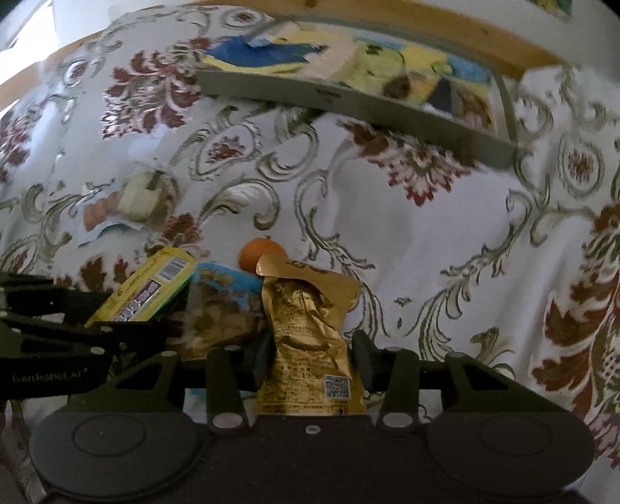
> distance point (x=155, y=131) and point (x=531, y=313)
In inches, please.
~16.0 in
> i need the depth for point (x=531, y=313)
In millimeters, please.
~148 mm
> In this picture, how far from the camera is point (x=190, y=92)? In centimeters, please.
~29.7 cm
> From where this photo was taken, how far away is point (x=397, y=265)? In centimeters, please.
~21.4 cm
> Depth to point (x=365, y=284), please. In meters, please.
~0.213 m
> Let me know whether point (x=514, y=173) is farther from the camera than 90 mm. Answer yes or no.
yes
